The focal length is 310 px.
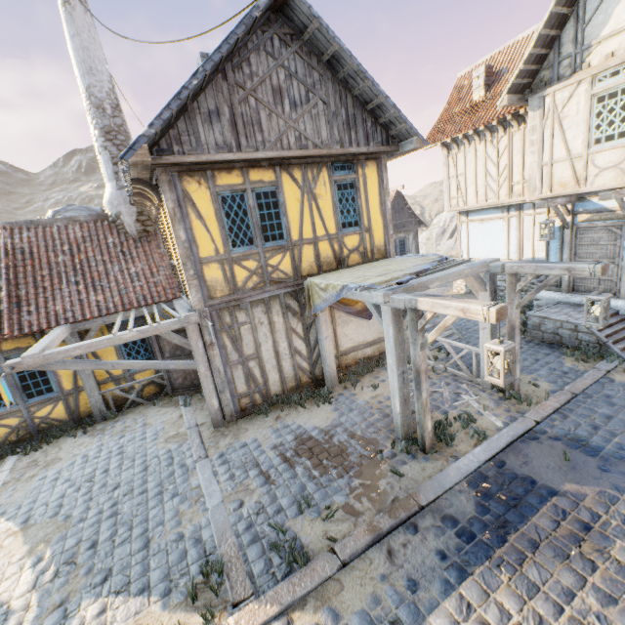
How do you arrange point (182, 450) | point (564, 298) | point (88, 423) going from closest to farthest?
point (182, 450), point (88, 423), point (564, 298)

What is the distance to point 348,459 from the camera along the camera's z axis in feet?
19.4

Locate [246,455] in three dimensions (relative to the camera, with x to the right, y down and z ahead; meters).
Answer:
(-1.37, 2.97, 6.50)

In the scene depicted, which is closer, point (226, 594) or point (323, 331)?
point (226, 594)

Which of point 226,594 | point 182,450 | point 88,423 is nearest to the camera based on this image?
point 226,594

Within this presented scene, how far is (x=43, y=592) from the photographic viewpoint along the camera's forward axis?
4.41m

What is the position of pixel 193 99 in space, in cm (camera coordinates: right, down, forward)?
(-229, -412, 603)

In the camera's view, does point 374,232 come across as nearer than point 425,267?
No

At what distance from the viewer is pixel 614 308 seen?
8789 millimetres

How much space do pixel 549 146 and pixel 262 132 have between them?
8588 millimetres

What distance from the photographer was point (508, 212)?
41.6ft

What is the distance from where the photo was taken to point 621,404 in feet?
20.2

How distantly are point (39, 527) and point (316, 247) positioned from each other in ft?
25.6

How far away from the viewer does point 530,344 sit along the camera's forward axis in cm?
920

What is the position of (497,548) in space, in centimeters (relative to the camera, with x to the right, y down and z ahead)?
(237, 302, 400)

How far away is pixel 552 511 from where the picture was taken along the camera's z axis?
4.35 metres

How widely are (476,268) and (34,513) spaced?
32.1 ft

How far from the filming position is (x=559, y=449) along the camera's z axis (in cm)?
534

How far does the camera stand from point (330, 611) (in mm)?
3635

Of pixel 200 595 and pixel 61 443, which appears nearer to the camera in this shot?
pixel 200 595

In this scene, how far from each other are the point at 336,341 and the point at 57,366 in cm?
626

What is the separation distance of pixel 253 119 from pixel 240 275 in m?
3.34

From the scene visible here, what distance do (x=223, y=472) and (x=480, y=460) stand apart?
15.5 ft
